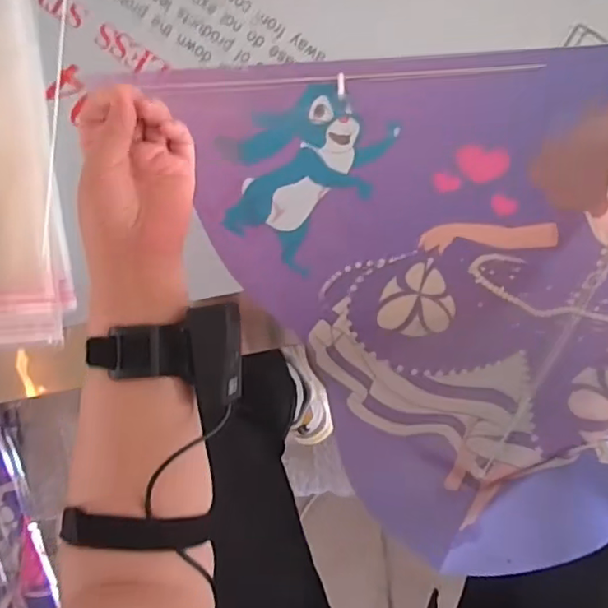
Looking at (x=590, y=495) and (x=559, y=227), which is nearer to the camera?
(x=590, y=495)

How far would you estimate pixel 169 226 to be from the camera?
1.332 ft

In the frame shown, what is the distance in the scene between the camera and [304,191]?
0.515 metres

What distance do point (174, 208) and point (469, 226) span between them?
0.252 meters

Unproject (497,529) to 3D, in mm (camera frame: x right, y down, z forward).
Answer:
(148, 171, 444)

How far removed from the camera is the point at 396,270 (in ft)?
1.675

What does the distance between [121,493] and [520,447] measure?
0.306m

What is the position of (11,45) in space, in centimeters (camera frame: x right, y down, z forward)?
(-25.2, -22.5, 51.1)

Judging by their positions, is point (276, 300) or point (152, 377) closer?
point (152, 377)

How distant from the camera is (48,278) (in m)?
0.522

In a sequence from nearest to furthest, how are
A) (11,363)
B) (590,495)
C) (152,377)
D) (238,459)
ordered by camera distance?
(152,377) < (590,495) < (238,459) < (11,363)

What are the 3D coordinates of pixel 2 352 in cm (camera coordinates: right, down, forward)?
(-27.2, 4.3, 54.4)

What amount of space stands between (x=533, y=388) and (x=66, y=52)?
0.499 meters

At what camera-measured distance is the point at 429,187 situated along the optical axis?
1.668 ft

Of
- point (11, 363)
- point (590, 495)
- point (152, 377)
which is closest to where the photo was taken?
point (152, 377)

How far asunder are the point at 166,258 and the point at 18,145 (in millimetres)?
225

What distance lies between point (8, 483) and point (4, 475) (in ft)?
0.051

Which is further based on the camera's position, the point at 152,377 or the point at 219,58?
the point at 219,58

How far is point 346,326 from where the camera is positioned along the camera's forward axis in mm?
519

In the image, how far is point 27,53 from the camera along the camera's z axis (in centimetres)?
51.4

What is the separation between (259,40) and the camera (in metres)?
0.512

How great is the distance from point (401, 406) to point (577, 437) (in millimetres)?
143

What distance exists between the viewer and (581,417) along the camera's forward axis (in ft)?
1.479
